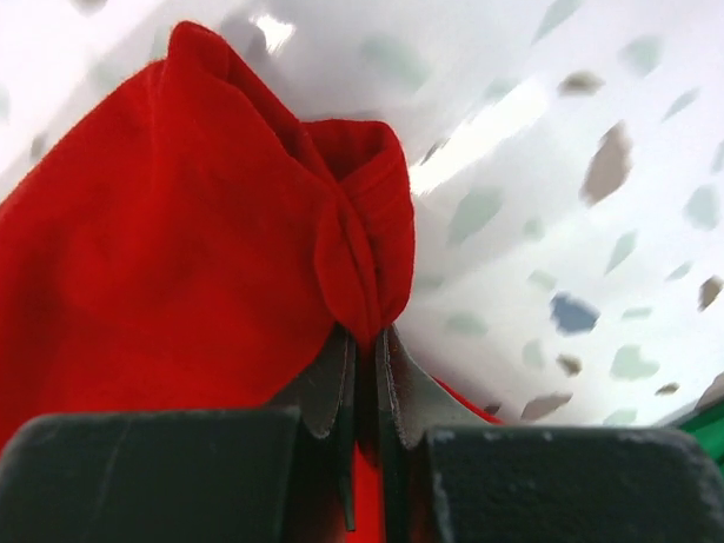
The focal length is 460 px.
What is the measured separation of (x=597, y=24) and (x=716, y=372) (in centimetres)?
14.6

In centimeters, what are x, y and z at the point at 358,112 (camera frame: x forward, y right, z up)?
(12.4, -0.1, 4.2)

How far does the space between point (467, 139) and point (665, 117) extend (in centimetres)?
5.7

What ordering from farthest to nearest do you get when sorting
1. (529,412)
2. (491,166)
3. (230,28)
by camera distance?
1. (529,412)
2. (491,166)
3. (230,28)

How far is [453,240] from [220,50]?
8.3cm

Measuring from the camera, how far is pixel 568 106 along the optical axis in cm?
12.6

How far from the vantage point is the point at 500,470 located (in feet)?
0.102

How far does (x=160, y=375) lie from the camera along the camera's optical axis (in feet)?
0.502

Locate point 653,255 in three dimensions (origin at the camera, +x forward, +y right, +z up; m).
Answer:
(0.151, 0.097, 0.005)

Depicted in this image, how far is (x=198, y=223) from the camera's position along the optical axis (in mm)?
129

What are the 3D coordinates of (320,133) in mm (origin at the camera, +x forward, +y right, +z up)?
(122, -11, 36)

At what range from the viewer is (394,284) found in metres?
0.132

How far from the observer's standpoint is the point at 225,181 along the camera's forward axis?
0.405 feet

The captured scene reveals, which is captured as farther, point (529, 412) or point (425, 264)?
point (529, 412)

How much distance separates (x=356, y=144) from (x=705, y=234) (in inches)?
4.70

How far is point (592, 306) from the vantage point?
160 millimetres

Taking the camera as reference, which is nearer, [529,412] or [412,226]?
[412,226]

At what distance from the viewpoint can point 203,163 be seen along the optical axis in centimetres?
12.0

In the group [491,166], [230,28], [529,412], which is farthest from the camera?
[529,412]

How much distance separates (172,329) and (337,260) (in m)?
0.060

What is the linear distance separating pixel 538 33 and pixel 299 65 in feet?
0.202

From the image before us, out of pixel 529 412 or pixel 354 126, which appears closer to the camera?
pixel 354 126

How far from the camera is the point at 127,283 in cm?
13.7
